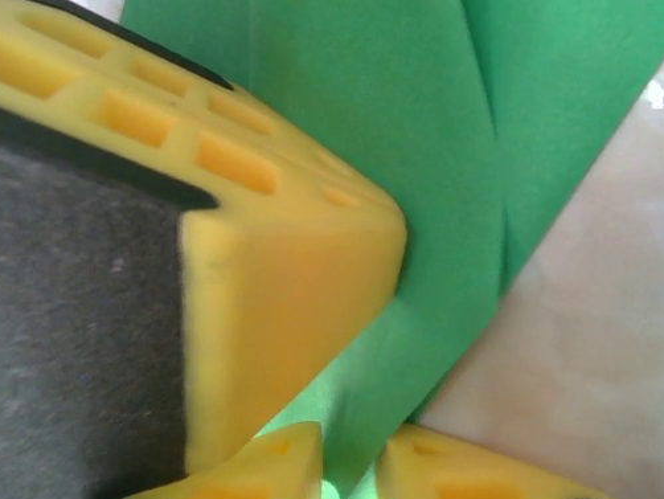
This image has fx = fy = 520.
Out of the spot at pixel (307, 7) and the spot at pixel (549, 20), closest to the camera is the spot at pixel (549, 20).
The actual distance between the spot at pixel (364, 438) and the spot at pixel (341, 302) is close to 3 cm.
From where the picture was taken, the spot at pixel (462, 475) is about 7 cm away.
Of the spot at pixel (341, 302) and the spot at pixel (303, 417), the one farther from the camera is the spot at pixel (303, 417).
From the viewpoint of this photo, the spot at pixel (364, 438) is 9 cm away.
Relative to the camera, the spot at pixel (372, 118) sits at a depth of 8 cm.
The spot at pixel (372, 118) and the spot at pixel (549, 20) sit about 3 cm from each other.
